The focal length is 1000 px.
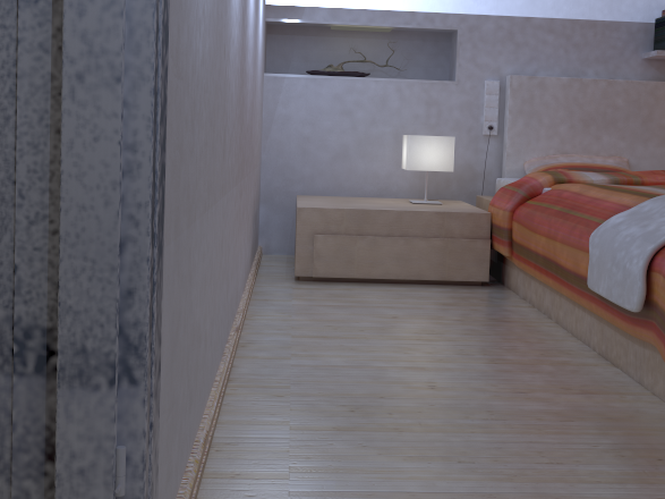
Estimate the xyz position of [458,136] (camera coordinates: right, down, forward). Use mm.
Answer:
(670, -601, 5311)

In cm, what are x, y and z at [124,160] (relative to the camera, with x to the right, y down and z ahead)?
(-25, -11, 121)

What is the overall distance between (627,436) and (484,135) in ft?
10.6

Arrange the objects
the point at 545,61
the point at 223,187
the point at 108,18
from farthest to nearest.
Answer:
the point at 545,61, the point at 223,187, the point at 108,18

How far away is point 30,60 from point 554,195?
2.89 metres

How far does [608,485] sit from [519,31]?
3742 millimetres

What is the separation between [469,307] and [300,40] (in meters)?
2.26

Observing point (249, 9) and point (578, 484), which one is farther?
point (249, 9)

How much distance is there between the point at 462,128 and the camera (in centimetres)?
531

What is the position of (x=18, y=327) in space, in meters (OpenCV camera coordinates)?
(-0.38, 0.09, 1.25)

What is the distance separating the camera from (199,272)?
1.94m

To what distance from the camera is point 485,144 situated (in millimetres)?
5323

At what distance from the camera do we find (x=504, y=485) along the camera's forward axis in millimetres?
1899

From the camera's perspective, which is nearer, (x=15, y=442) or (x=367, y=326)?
(x=15, y=442)

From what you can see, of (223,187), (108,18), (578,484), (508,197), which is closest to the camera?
(108,18)

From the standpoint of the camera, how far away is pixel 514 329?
3.46 metres

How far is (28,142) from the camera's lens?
122 cm

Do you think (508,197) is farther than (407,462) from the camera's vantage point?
Yes

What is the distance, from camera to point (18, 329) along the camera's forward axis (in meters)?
1.25

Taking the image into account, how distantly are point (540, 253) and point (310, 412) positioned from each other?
1.62m

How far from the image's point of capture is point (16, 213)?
4.04ft

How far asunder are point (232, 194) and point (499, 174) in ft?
8.91

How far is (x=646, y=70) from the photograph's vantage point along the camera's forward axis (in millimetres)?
5308
